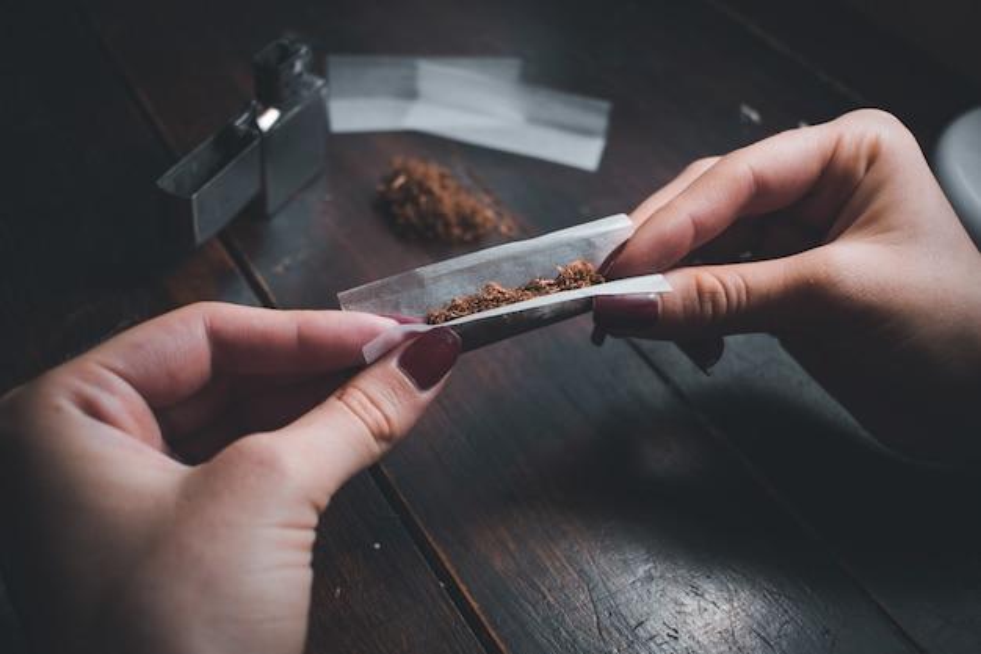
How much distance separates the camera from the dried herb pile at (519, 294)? about 285mm
